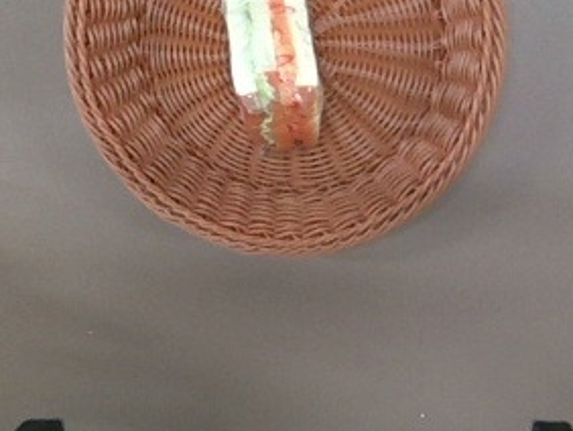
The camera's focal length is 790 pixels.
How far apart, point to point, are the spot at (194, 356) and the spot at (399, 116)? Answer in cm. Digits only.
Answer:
25.6
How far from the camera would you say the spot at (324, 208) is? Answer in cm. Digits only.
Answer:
57.4
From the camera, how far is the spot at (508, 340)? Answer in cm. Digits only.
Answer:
61.1
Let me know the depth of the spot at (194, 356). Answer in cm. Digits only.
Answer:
65.1
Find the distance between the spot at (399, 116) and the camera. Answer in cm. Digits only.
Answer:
56.7
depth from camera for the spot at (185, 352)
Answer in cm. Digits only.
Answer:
65.1
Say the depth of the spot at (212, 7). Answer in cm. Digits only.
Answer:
56.2
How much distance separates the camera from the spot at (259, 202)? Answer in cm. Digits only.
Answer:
58.3
